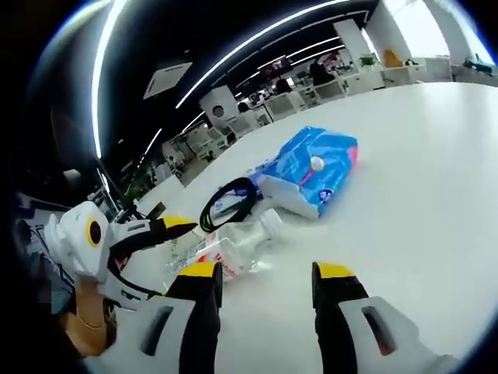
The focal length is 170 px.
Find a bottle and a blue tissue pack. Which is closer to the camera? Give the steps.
Bottle: pixel (234, 245), depth ≈ 17.4 cm
Blue tissue pack: pixel (310, 167), depth ≈ 19.4 cm
Comparison: 17.4 < 19.4
Closer to the camera: bottle
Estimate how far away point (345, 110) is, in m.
0.536
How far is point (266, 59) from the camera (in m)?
4.177
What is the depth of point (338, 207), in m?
0.203
